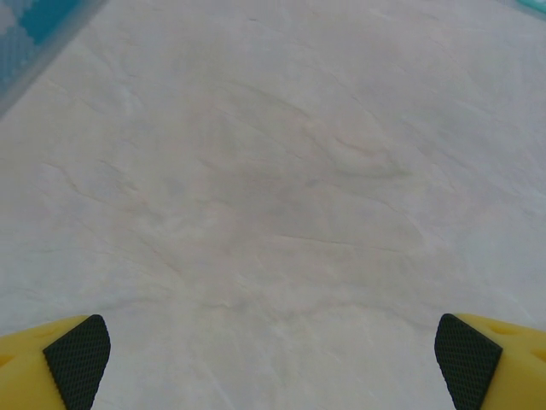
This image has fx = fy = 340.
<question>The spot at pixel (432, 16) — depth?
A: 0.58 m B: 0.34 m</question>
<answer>B</answer>
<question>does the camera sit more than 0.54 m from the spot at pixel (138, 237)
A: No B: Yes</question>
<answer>A</answer>
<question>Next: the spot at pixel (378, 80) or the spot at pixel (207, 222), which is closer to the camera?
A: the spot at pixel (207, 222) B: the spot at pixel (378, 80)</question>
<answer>A</answer>
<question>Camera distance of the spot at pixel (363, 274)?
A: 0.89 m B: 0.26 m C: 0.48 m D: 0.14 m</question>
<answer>B</answer>
